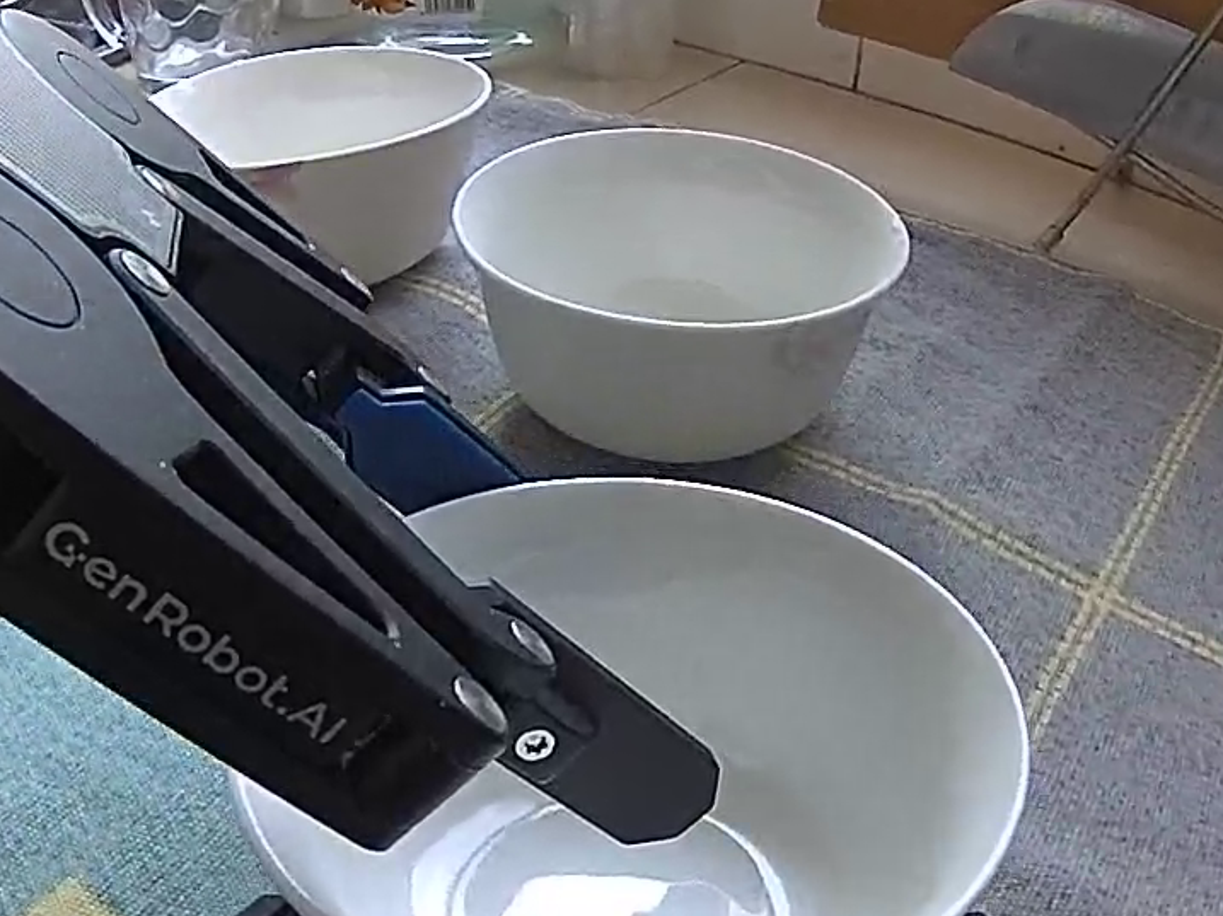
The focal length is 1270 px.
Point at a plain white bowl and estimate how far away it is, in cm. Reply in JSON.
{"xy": [654, 338], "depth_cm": 26.2}
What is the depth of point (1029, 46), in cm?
39.7
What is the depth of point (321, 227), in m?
0.325
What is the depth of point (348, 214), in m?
0.327
